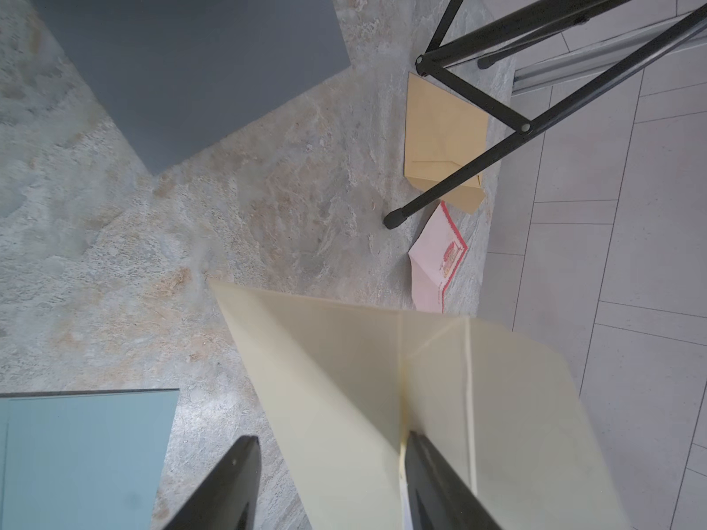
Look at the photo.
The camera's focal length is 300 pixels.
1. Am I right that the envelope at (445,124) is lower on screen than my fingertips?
No.
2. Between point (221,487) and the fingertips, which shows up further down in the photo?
Point (221,487).
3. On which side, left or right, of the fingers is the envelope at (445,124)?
Right.
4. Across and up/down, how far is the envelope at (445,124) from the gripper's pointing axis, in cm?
15.6 cm to the right, 8.2 cm up.
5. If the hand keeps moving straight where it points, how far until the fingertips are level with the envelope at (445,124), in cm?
39.7 cm.
